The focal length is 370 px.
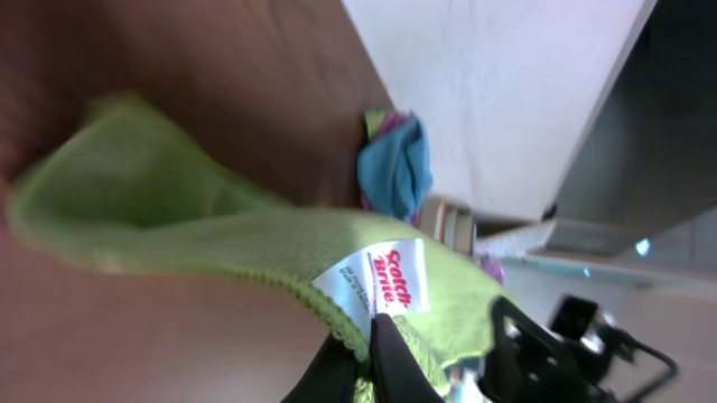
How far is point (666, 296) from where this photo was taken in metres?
2.72

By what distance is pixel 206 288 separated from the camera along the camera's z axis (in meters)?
0.30

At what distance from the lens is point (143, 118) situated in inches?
9.04

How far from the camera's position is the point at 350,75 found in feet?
1.68

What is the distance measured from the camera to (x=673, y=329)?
8.775ft

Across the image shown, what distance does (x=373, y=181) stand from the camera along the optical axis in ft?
1.83

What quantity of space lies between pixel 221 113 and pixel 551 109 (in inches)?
25.06

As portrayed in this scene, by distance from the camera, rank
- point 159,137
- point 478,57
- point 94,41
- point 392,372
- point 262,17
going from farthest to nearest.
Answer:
point 478,57, point 262,17, point 159,137, point 94,41, point 392,372

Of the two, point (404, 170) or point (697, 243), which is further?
point (697, 243)

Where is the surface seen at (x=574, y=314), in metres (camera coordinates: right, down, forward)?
(0.200, 0.105, 0.340)

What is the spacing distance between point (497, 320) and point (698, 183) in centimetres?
117.7

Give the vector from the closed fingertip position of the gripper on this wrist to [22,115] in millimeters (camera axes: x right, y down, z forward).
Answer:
(-163, -76, 79)

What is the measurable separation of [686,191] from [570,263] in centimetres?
110.1

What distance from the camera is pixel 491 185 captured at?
115.0 centimetres

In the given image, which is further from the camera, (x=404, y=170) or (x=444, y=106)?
(x=444, y=106)

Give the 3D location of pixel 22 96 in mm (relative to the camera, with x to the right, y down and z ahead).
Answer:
(-163, -51, 174)

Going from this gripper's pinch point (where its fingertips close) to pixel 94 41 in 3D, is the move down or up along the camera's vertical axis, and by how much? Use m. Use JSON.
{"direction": "up", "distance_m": 0.123}

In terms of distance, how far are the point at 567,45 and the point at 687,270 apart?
2.08m

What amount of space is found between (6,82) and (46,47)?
2.6 cm

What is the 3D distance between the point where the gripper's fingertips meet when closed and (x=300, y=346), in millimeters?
401

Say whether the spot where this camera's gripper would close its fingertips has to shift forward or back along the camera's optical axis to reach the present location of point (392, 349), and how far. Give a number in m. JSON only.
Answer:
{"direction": "back", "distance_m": 0.024}

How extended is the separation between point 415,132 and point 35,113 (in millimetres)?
474

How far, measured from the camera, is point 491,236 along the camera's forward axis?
1552 millimetres

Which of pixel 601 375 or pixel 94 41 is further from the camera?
pixel 601 375

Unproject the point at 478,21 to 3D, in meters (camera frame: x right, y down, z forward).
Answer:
(0.167, -0.256, 0.512)

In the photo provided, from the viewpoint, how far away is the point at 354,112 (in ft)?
1.76

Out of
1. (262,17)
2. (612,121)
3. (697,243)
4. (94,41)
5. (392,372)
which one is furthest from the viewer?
(697,243)
